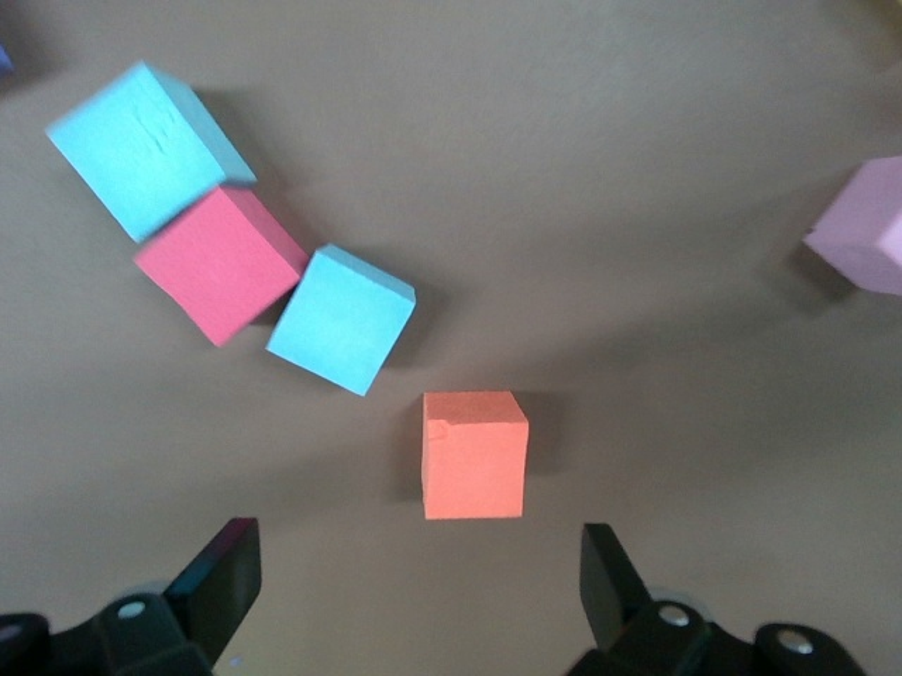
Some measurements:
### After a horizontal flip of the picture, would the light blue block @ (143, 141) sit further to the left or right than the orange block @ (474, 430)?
right

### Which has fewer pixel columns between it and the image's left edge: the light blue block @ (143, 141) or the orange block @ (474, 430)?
the light blue block

